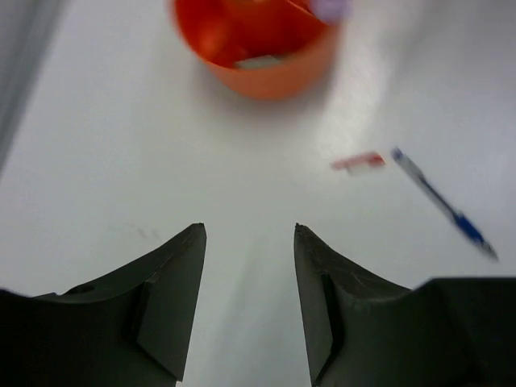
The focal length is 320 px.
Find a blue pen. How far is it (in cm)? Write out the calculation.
Position in the image: (404, 161)
Edge pixels: (393, 149), (496, 259)
Size in pixels = √((496 - 393)² + (259 - 149)²) = 151 px
Actual size ≈ 13.9 cm
Depth = focal length × actual size / size in pixels = 320 × 13.9 / 151 = 29.5 cm
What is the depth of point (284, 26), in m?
0.275
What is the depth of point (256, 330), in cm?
33.6
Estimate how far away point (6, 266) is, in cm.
40.3
